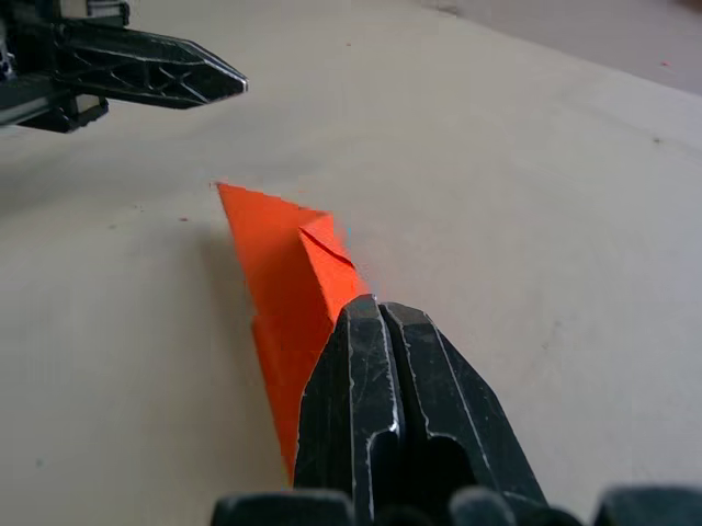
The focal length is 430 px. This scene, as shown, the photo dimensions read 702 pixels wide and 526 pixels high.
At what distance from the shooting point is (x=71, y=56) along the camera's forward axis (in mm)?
165

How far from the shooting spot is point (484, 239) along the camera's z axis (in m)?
0.197

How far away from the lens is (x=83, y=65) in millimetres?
168

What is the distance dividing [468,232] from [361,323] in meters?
0.136

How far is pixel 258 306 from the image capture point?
0.143 metres

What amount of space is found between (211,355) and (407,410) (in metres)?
0.117

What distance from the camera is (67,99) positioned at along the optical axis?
0.570 feet

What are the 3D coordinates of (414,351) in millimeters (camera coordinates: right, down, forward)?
(10, 15, 71)

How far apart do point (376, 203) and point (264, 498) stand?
177mm

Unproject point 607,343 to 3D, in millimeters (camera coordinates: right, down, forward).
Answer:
(95, 31, 158)

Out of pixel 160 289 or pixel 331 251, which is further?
pixel 160 289

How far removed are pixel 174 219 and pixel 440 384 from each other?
7.06 inches

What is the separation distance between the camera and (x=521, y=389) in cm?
15.0

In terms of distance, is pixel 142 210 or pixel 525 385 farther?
pixel 142 210

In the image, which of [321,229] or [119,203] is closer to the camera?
[321,229]

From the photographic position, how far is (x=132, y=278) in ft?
0.612

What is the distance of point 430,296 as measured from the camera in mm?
178

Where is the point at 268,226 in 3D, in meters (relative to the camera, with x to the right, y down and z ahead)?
(-0.029, -0.012, 0.152)

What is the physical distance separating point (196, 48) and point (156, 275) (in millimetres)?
98

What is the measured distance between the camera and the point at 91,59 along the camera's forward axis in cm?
16.7

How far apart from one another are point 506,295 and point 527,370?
0.034m
